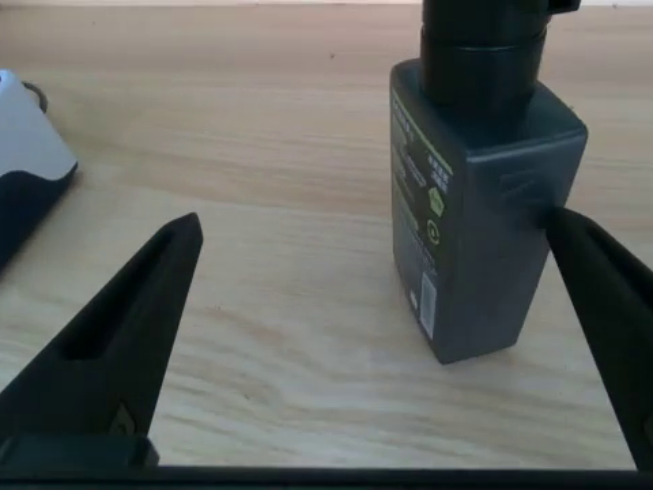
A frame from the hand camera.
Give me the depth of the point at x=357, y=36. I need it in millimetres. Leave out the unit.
379
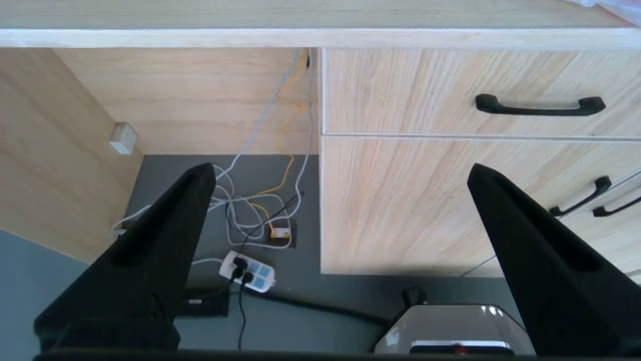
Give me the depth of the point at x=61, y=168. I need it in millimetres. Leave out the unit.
878
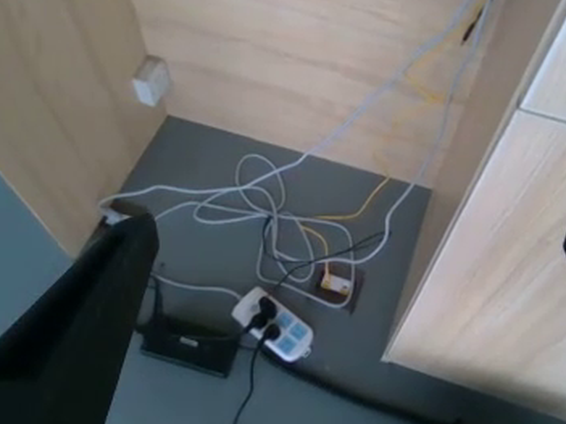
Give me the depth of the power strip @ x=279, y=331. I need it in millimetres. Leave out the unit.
1058
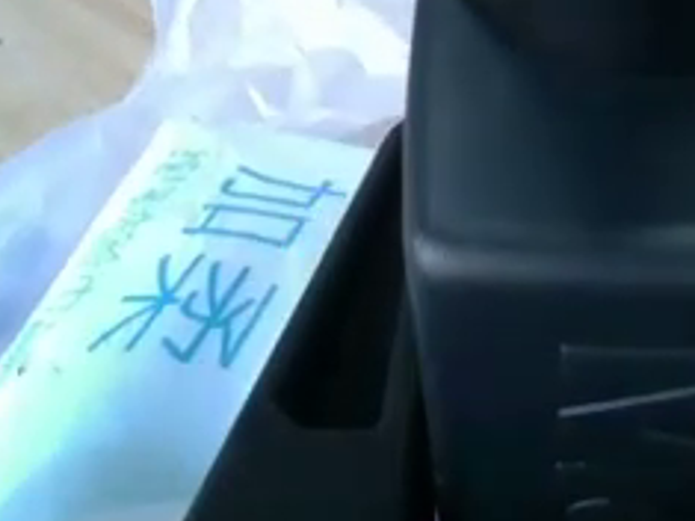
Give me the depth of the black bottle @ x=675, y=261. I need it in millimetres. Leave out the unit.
59
